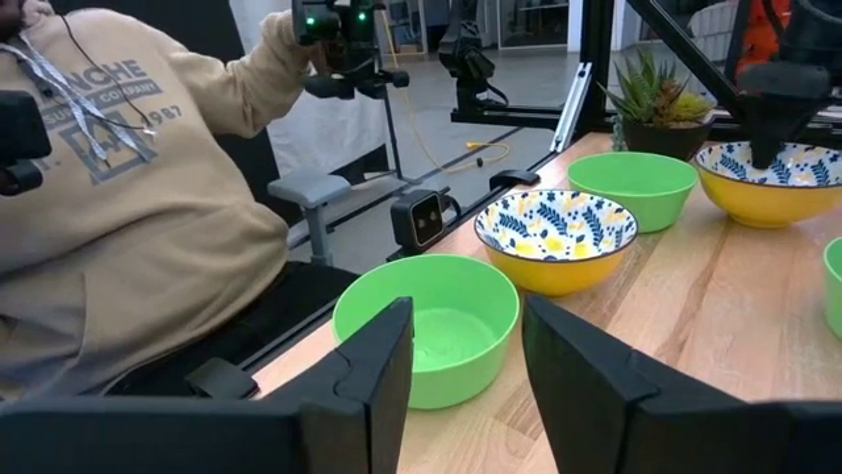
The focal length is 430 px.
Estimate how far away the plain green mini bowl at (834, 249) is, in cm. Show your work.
True span ≈ 5.6 cm
Edge pixels: (832, 242), (832, 329)
Span in the image = 329 - 242 = 87 px
Depth = focal length · true span / span in the image = 430 · 5.6 / 87 = 27.7 cm
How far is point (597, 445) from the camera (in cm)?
6.8
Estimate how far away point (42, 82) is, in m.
0.408
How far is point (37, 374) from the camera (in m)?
0.421
